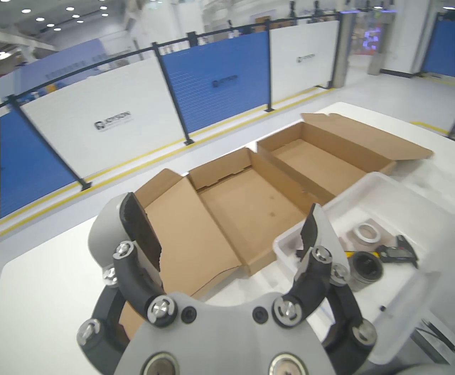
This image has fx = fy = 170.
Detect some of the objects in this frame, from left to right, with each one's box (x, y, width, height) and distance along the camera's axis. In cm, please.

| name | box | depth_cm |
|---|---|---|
| blue barrier panel | [19, 39, 89, 54] | 179.4 |
| white barrier panel | [22, 56, 161, 120] | 188.4 |
| open cardboard box | [120, 148, 199, 190] | 45.8 |
| blue barrier panel | [163, 32, 106, 101] | 218.0 |
| open cardboard box | [257, 114, 176, 90] | 56.0 |
| white barrier panel | [270, 21, 69, 80] | 247.8 |
| black cylindrical part | [348, 251, 35, 41] | 26.1 |
| white tape roll | [353, 222, 28, 23] | 33.7 |

